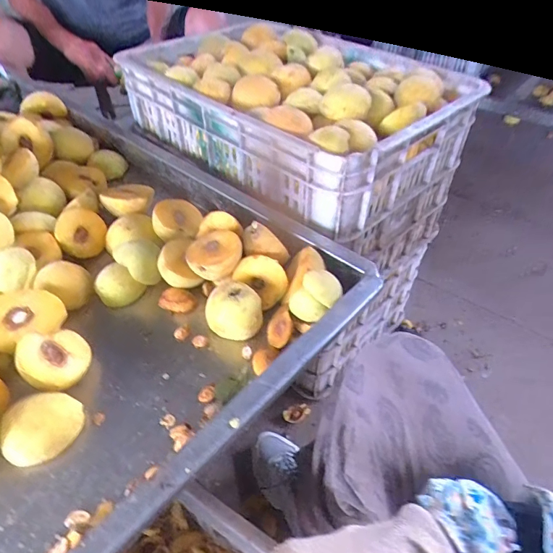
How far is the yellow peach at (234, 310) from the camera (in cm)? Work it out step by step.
Endpoints: (231, 279), (231, 340)
True span ≈ 6.8 cm
Span in pixels = 340 - 279 = 61 px
Focal length ≈ 420 px
Distance from the camera = focal length · true span / span in pixels = 420 · 6.8 / 61 = 46.8 cm
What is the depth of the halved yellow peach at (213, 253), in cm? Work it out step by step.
Endpoints: (185, 256), (242, 256)
True span ≈ 6.8 cm
Span in pixels = 242 - 185 = 57 px
Distance from the camera = focal length · true span / span in pixels = 420 · 6.8 / 57 = 50.1 cm
